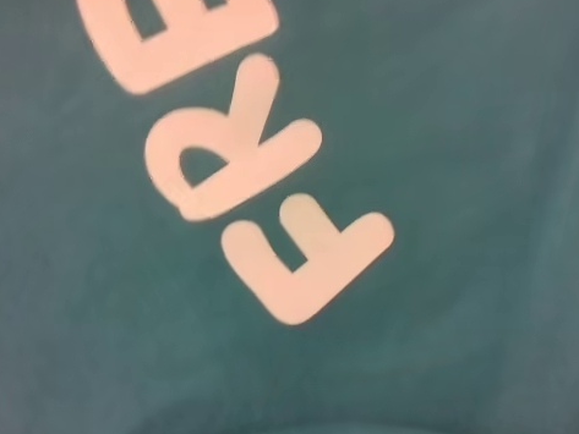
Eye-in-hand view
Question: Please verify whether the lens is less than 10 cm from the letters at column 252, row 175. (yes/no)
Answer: No.

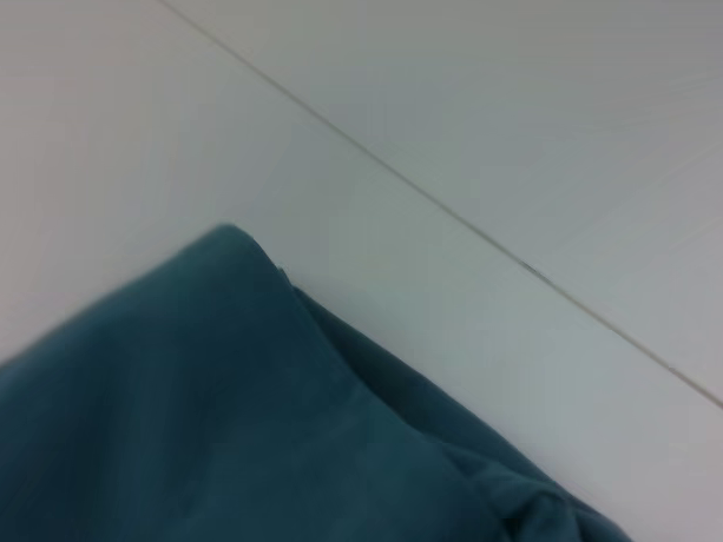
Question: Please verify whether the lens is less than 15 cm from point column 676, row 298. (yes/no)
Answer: No.

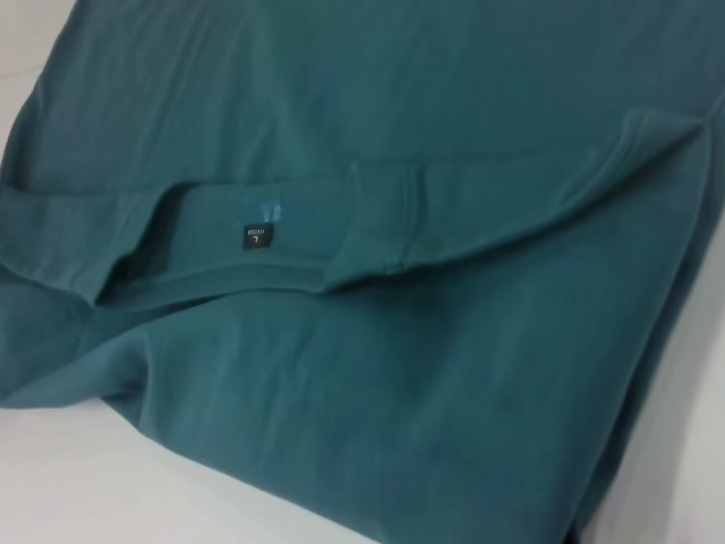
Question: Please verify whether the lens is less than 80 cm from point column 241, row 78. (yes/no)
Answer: Yes.

